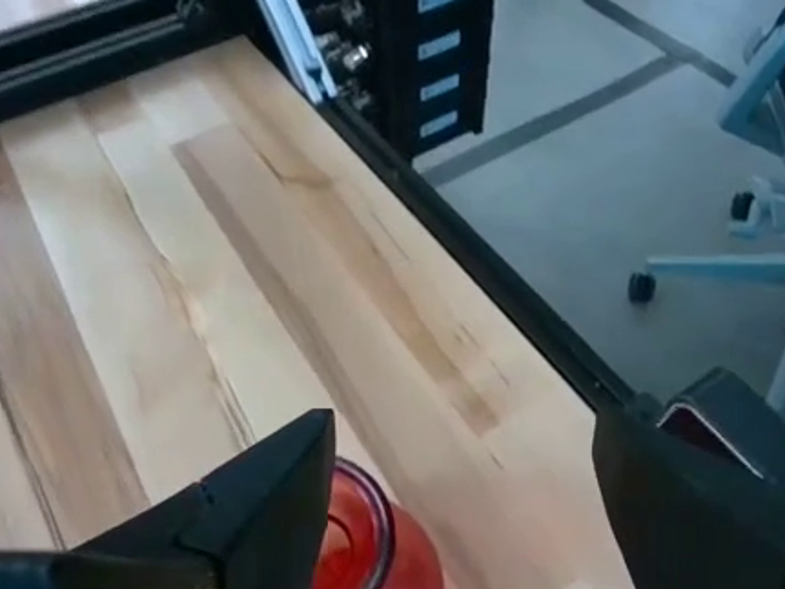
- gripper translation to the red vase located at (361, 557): Left: 24 mm, down: 44 mm and forward: 19 mm
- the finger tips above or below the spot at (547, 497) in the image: Above
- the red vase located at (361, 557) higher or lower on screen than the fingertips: Lower
